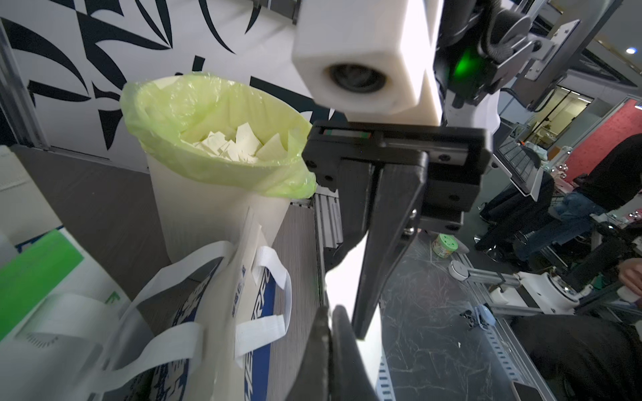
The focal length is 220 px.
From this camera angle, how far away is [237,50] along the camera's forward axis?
1.661 feet

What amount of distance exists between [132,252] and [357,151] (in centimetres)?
52.7

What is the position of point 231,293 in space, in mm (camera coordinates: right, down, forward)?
(-90, 89, 211)

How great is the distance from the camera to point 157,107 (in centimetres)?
33.4

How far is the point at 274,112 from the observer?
1.586 ft

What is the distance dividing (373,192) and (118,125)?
0.741 metres

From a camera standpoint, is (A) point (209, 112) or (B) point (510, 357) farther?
(B) point (510, 357)

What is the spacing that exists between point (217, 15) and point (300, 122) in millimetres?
279

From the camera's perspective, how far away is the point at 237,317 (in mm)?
216

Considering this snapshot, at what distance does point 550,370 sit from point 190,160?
3.049 feet

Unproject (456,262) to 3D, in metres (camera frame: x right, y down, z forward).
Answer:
(0.422, 0.213, 0.731)

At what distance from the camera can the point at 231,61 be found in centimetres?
51.8

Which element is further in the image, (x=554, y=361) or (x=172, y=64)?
(x=554, y=361)

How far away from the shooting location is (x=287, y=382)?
0.386 meters

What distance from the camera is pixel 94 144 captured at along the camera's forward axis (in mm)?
593

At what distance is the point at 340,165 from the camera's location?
0.117 m

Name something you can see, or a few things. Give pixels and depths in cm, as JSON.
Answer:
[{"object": "green liner", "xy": [208, 166], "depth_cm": 26.9}, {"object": "receipt", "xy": [341, 291], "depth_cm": 9.8}]
